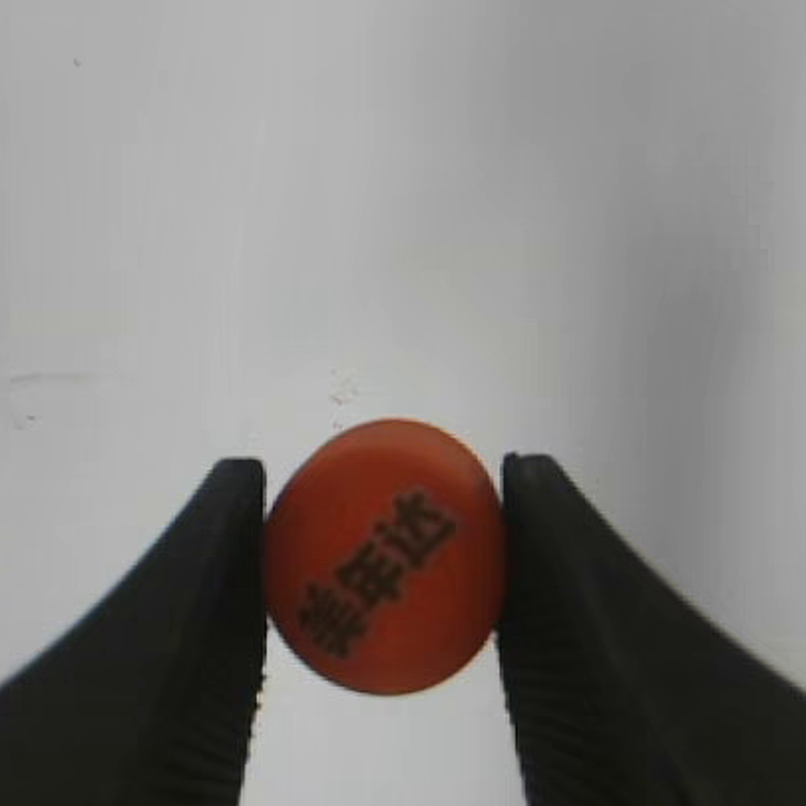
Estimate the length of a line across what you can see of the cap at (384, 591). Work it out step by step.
True size: about 3.1 cm
Opposite edges: (384, 418), (384, 695)
Size in pixels = 695 - 418 = 277 px
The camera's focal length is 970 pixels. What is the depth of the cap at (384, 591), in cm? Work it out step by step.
Depth = focal length * true size / size in pixels = 970 * 3.1 / 277 = 10.9 cm
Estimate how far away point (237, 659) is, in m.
0.097
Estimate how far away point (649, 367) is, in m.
0.304
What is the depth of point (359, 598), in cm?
10.8
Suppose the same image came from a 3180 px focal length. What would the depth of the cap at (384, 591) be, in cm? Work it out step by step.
Depth = focal length * true size / size in pixels = 3180 * 3.1 / 277 = 35.6 cm
